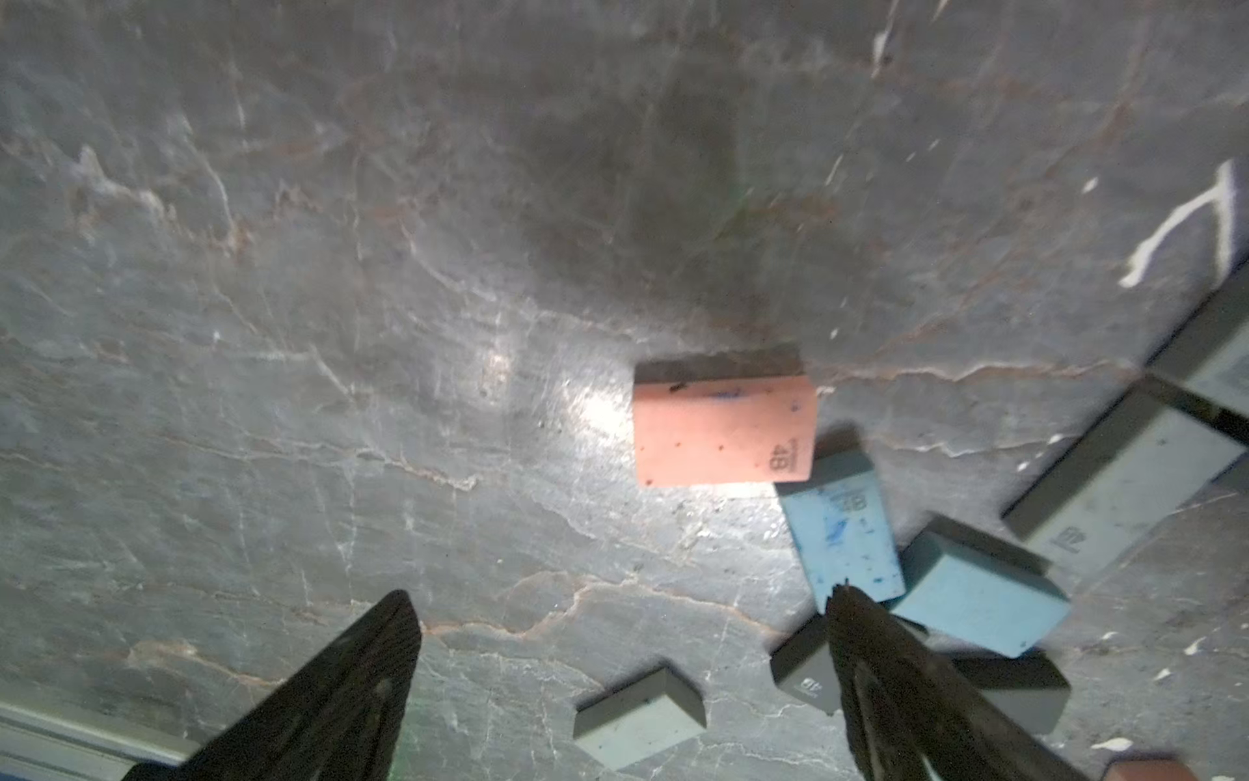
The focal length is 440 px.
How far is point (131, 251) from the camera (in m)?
0.107
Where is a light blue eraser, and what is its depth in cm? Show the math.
Location: (842, 535)
Opposite edges: (795, 546), (888, 519)
Size in pixels = sqrt((888 - 795)^2 + (546 - 519)^2) = 97 px
True size ≈ 2.4 cm
Distance from the camera = focal length * true size / size in pixels = 440 * 2.4 / 97 = 10.9 cm
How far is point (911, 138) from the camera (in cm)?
8.9
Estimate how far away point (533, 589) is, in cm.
14.5
